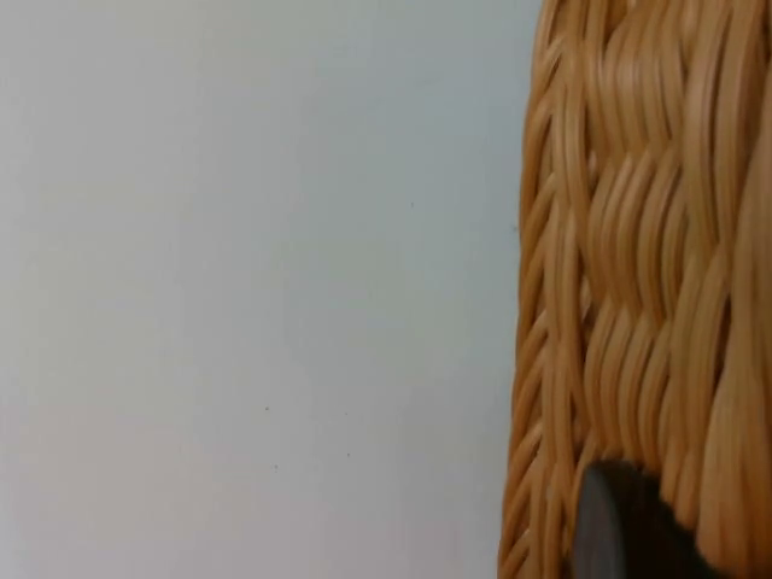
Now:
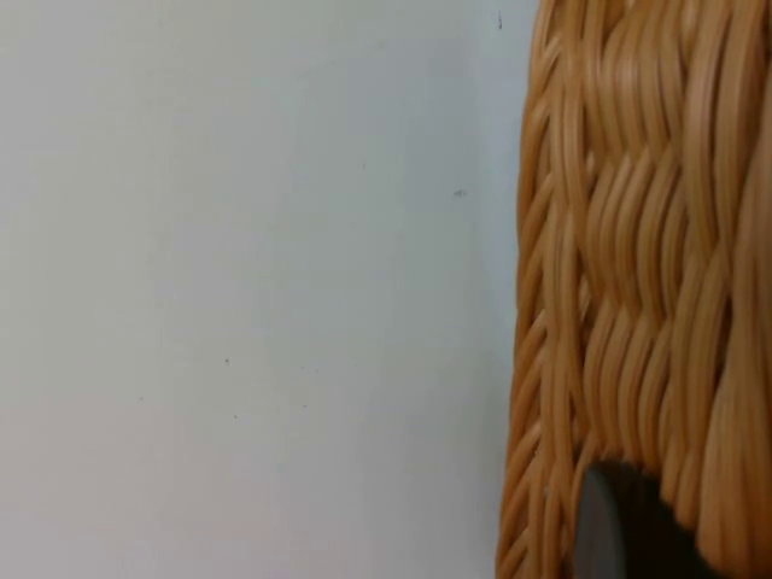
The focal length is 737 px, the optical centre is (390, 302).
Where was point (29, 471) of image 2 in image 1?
[66, 524]
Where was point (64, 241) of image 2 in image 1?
[106, 289]
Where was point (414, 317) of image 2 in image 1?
[468, 363]
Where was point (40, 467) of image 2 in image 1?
[77, 521]
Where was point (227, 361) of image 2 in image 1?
[270, 410]
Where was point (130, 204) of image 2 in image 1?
[174, 249]
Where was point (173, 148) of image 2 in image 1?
[218, 192]
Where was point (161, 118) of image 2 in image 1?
[206, 161]
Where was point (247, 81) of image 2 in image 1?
[296, 120]
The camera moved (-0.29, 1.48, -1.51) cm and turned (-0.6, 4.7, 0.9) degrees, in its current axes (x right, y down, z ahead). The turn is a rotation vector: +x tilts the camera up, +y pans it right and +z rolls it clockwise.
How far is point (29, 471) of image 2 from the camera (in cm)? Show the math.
Match in image 1: (66, 524)
Lens distortion: small
Without the rotation = (66, 524) rotated by (0.6, -4.7, -0.9) degrees = (-4, 530)
Disparity in y = 530 − 471 = 59 px
Pixels from centre = 530 − 302 = 228 px
Depth = (focal length × move down − pixels from centre × move ahead) / disparity = (737 × 1.48 − 228 × (-1.51)) / 59 = (1090.76 − (-344.28)) / 59 = 1435.04 / 59 = 24.3 cm
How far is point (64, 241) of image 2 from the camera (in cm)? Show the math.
Match in image 1: (106, 289)
Lens distortion: small
Without the rotation = (106, 289) rotated by (0.6, -4.7, -0.9) degrees = (34, 286)
Disparity in y = 286 − 241 = 45 px
Pixels from centre = 286 − 302 = -16 px
Depth = (focal length × move down − pixels from centre × move ahead) / disparity = (737 × 1.48 − (-16) × (-1.51)) / 45 = (1090.76 − 24.16) / 45 = 1066.6 / 45 = 23.7 cm
